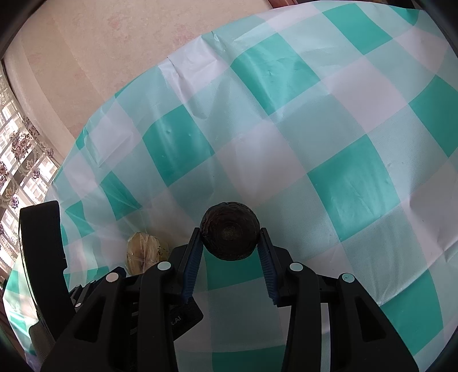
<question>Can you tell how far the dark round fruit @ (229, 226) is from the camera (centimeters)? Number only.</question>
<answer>10.8</answer>
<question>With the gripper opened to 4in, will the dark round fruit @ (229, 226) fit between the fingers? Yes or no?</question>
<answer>Yes.</answer>
